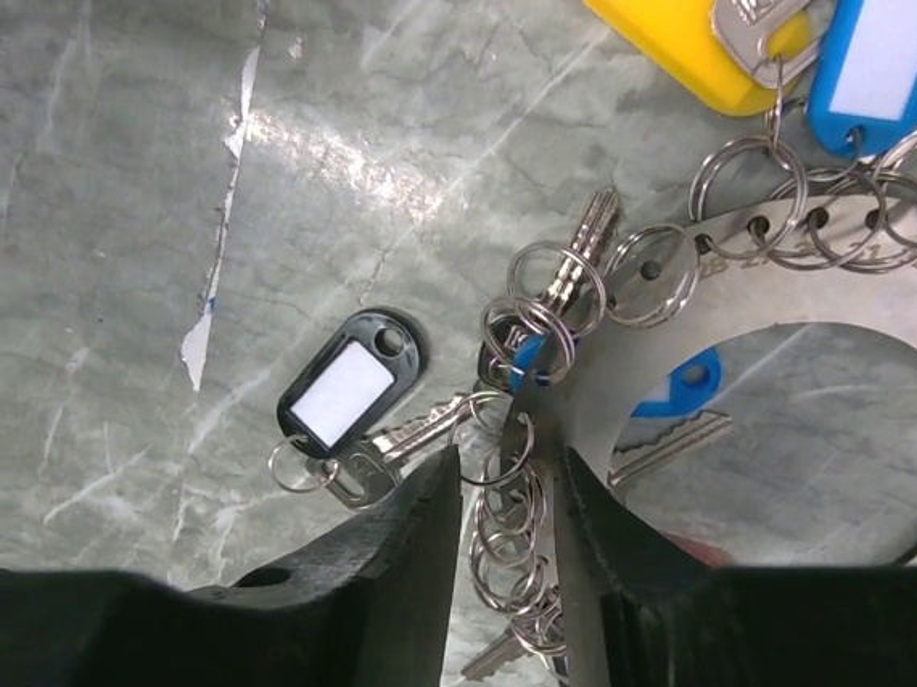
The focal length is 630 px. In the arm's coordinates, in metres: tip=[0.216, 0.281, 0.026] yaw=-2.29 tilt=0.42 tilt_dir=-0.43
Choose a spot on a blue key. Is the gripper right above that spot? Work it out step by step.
Blue key: at (885, 47)
Spot straight below the gripper: (509, 442)
Offset right in the image ≈ 0.067 m
Offset up in the image ≈ 0.087 m
Image right, in the arm's axes = (cos(yaw), sin(yaw)) = (cos(-2.29), sin(-2.29)) = (-0.659, -0.752)
Image up, in the arm's axes = (-sin(yaw), cos(yaw)) = (0.752, -0.659)
Move = offset right · image right + offset up · image up = 0.067 · (-0.659, -0.752) + 0.087 · (0.752, -0.659) = (0.021, -0.108) m
Target = tip + move = (0.216, 0.281) + (0.021, -0.108) = (0.237, 0.173) m
Length of the move = √(0.021² + (-0.108)²) = 0.110 m
Lined up (within 0.02 m)? 0.110 ≥ 0.02, so no
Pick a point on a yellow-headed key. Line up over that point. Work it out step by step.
Yellow-headed key: at (670, 31)
Spot straight below the gripper: (509, 442)
Offset right in the image ≈ 0.030 m
Offset up in the image ≈ 0.089 m
Image right, in the arm's axes = (cos(yaw), sin(yaw)) = (cos(-2.29), sin(-2.29)) = (-0.659, -0.752)
Image up, in the arm's axes = (-sin(yaw), cos(yaw)) = (0.752, -0.659)
Move = offset right · image right + offset up · image up = 0.030 · (-0.659, -0.752) + 0.089 · (0.752, -0.659) = (0.047, -0.081) m
Target = tip + move = (0.216, 0.281) + (0.047, -0.081) = (0.263, 0.200) m
Length of the move = √(0.047² + (-0.081)²) = 0.094 m
Lined up before moving (within 0.02 m)? 0.094 ≥ 0.02, so no
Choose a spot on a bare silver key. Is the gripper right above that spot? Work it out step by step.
Bare silver key: at (745, 24)
Spot straight below the gripper: (509, 442)
Offset right in the image ≈ 0.044 m
Offset up in the image ≈ 0.090 m
Image right, in the arm's axes = (cos(yaw), sin(yaw)) = (cos(-2.29), sin(-2.29)) = (-0.659, -0.752)
Image up, in the arm's axes = (-sin(yaw), cos(yaw)) = (0.752, -0.659)
Move = offset right · image right + offset up · image up = 0.044 · (-0.659, -0.752) + 0.090 · (0.752, -0.659) = (0.039, -0.092) m
Target = tip + move = (0.216, 0.281) + (0.039, -0.092) = (0.255, 0.189) m
Length of the move = √(0.039² + (-0.092)²) = 0.100 m
Lined up (within 0.02 m)? 0.100 ≥ 0.02, so no
